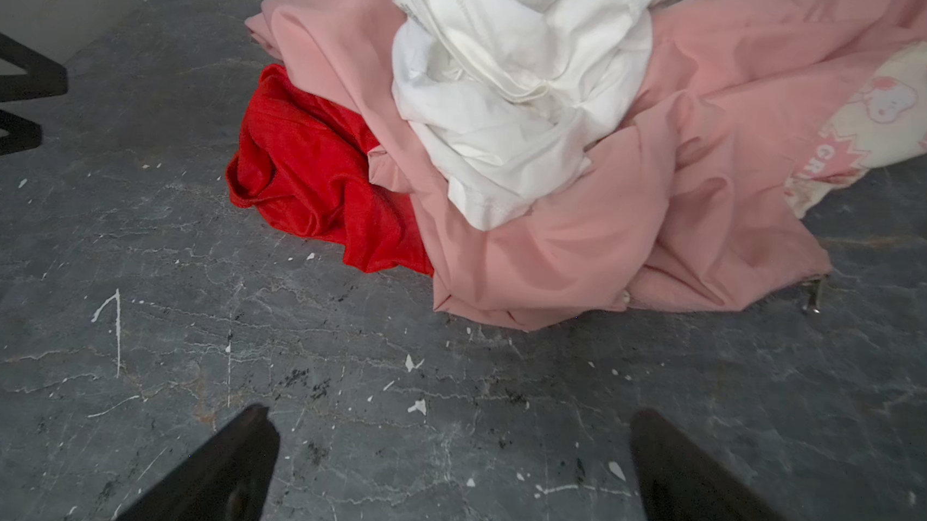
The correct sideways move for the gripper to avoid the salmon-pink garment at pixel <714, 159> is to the left.
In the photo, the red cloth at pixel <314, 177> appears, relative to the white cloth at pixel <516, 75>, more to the left.
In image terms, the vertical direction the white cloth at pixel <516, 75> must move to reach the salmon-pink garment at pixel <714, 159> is down.
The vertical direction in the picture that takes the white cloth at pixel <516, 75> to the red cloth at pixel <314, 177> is down.
